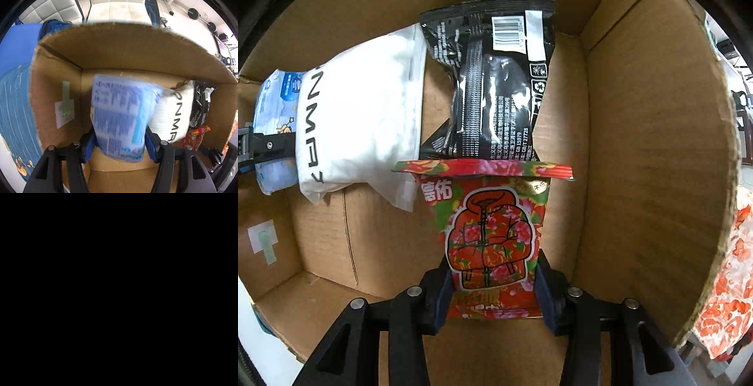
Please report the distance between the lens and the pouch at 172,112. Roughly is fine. Approx. 4 inches.
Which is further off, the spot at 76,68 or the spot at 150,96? The spot at 76,68.
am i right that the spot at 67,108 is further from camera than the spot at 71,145 Yes.
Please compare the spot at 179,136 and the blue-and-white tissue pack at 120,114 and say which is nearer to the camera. The blue-and-white tissue pack at 120,114.
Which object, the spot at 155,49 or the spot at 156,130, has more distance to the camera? The spot at 156,130.
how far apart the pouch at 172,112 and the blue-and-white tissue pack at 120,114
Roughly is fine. Approx. 3 inches.
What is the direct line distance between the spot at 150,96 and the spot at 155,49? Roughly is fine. Approx. 2 inches.
